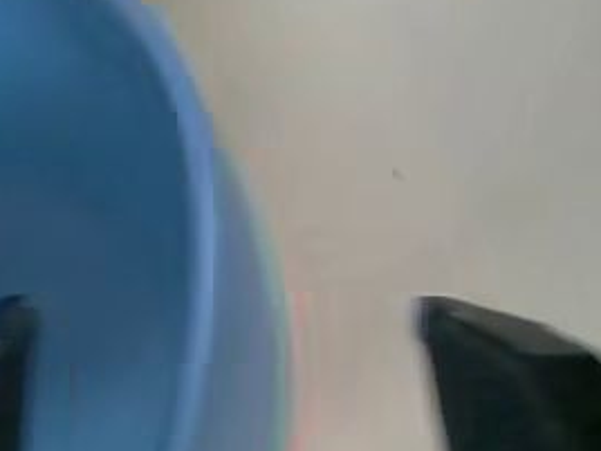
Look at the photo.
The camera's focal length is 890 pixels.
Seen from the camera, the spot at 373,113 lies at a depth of 8 inches.
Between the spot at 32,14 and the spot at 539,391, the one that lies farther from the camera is the spot at 32,14.
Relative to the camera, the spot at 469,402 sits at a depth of 4 inches.
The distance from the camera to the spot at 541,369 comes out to 3 inches.
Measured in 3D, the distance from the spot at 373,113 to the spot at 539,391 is 5 inches.
